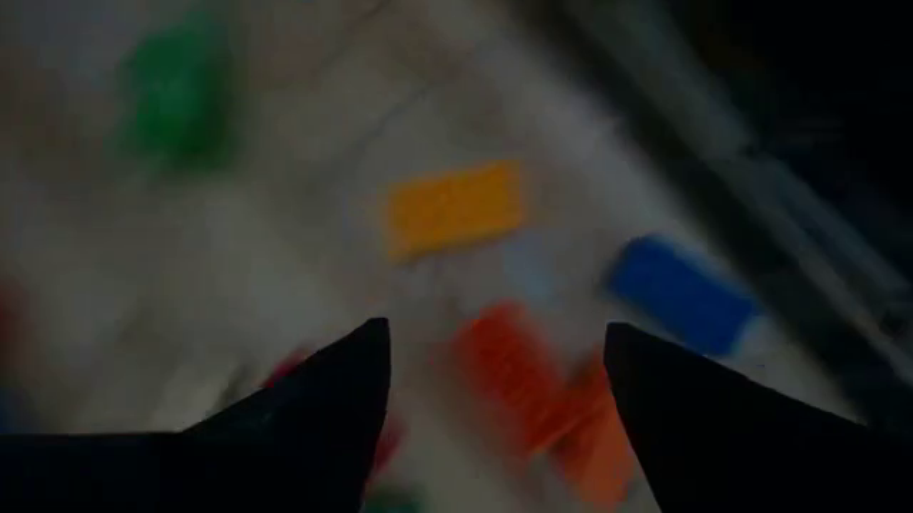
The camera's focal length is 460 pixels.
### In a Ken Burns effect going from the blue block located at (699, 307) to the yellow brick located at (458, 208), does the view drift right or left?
Left

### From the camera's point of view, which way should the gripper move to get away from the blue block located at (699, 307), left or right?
Left

